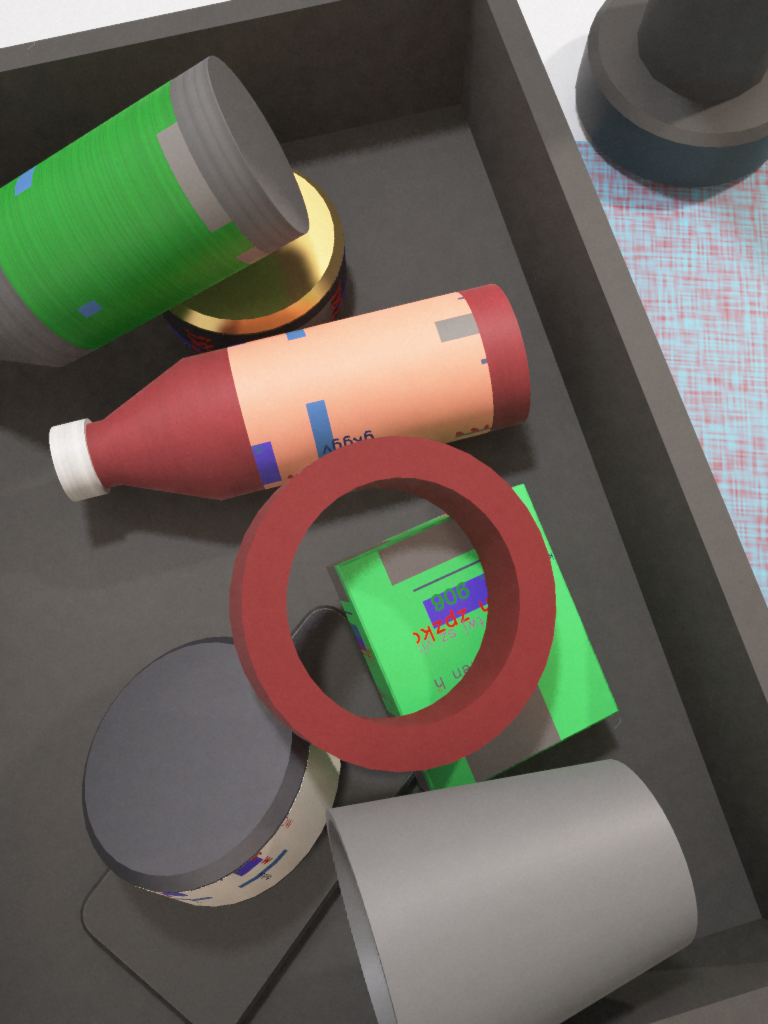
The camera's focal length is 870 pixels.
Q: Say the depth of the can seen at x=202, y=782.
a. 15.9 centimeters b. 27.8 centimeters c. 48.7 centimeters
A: b
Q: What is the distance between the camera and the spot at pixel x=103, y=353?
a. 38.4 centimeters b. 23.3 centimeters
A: a
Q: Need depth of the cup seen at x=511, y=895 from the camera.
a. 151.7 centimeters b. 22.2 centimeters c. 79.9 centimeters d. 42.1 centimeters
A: b
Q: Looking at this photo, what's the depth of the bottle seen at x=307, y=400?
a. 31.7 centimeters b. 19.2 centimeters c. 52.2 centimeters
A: a
